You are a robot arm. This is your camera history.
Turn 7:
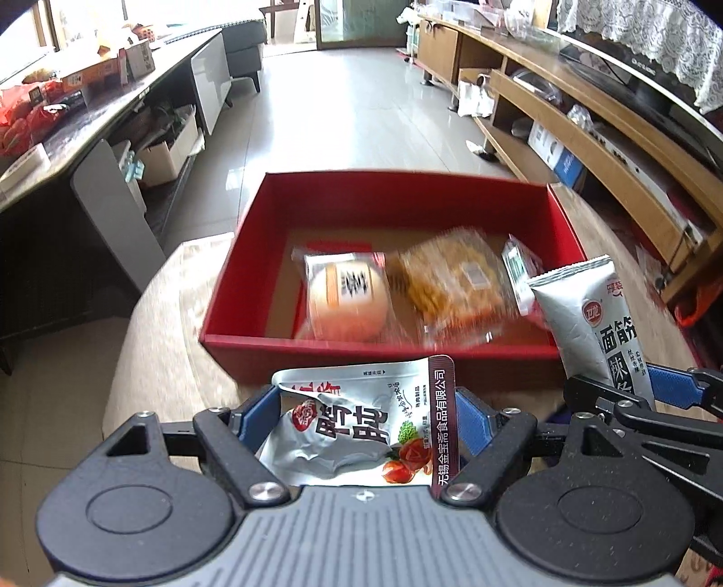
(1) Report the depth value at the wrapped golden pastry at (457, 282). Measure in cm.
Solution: Approximately 24.5 cm.
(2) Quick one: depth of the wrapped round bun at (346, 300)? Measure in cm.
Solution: Looks like 21.7 cm.
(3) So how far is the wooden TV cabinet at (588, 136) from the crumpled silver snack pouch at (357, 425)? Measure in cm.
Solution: I'd say 63.4 cm.
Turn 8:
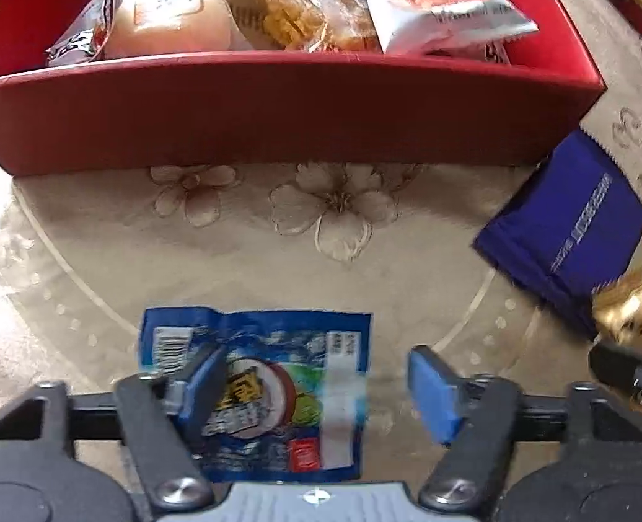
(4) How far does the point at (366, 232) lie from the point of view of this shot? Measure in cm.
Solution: It's roughly 19.7 cm from the lens.
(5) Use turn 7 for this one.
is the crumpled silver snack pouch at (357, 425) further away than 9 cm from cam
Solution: yep
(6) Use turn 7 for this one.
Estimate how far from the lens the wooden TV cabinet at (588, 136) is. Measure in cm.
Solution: I'd say 44.7 cm.
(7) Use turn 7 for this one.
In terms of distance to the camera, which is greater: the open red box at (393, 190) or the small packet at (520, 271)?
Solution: The open red box, it's more distant.
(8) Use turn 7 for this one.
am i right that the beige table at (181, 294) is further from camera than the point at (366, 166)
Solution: nope
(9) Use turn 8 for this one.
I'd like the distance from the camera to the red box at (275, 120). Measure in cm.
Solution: The red box at (275, 120) sits about 17.2 cm away.
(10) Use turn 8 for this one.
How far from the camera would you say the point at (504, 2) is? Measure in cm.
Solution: It's roughly 16.2 cm from the lens.
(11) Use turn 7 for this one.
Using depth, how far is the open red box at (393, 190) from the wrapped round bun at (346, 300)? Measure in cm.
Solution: Somewhere around 13.3 cm.
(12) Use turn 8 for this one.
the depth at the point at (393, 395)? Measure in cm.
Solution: 17.5 cm, roughly.
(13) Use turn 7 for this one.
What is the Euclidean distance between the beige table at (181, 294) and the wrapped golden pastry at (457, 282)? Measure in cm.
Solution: 24.5 cm or so.
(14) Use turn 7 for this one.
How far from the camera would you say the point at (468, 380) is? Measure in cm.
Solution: It's 21.0 cm away.
